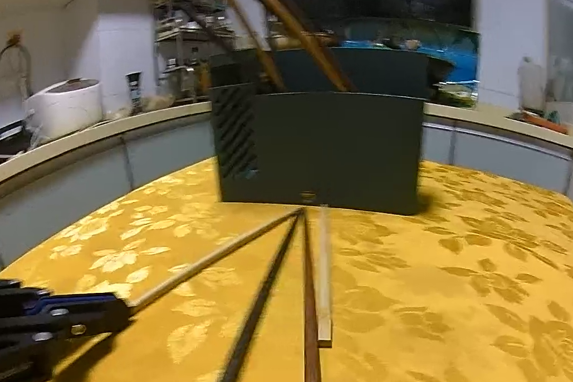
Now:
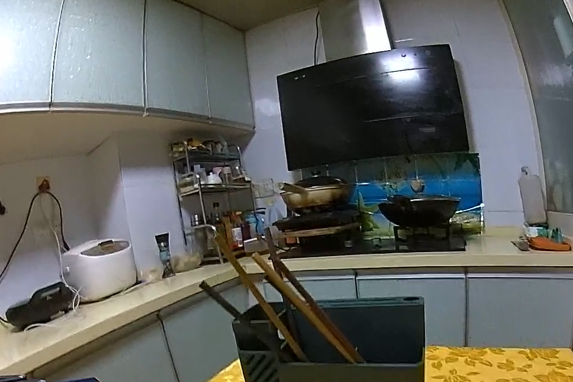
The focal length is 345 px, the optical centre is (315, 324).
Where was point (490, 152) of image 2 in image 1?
[492, 36]
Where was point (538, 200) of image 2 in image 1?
[536, 89]
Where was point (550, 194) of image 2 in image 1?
[550, 87]
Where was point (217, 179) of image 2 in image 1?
[198, 26]
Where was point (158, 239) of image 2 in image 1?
[130, 78]
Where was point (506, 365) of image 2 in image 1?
[501, 185]
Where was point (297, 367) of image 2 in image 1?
[275, 97]
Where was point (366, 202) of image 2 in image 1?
hidden
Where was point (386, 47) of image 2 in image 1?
out of view
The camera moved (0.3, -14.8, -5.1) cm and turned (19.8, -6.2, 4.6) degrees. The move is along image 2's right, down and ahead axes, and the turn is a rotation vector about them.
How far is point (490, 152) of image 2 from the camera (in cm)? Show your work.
In image 1: (492, 36)
Lens distortion: too large to triangulate
Depth: about 124.3 cm
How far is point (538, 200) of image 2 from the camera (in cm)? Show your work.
In image 1: (536, 89)
Lens distortion: too large to triangulate
Depth: about 113.6 cm
